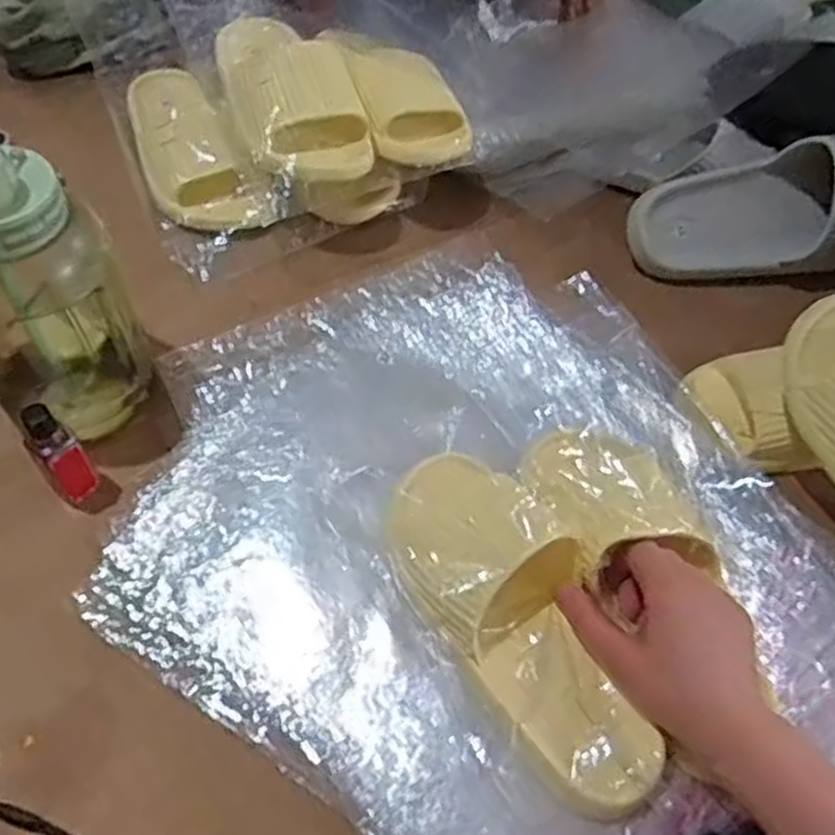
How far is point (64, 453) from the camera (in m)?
0.493
